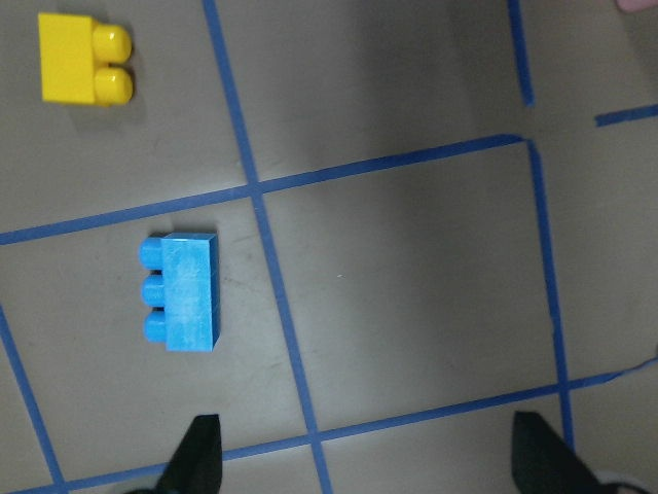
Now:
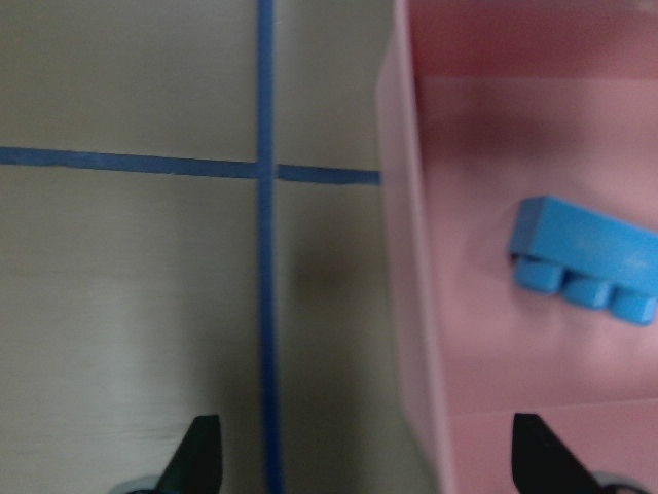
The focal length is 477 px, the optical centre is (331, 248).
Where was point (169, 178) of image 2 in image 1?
out of view
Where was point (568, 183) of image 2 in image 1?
out of view
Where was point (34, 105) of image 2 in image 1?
out of view
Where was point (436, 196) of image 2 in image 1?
out of view
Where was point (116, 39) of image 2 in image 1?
out of view
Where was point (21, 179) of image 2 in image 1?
out of view
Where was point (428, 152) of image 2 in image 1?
out of view
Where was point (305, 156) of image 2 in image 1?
out of view
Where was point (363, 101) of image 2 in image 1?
out of view
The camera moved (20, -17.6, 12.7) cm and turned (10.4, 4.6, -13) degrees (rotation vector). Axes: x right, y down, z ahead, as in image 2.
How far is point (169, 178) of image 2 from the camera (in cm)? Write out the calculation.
Match in image 1: out of view, so can't triangulate
Estimated depth ≈ 28.7 cm
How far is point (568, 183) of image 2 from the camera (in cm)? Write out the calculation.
Match in image 1: out of view, so can't triangulate
Estimated depth ≈ 31.3 cm
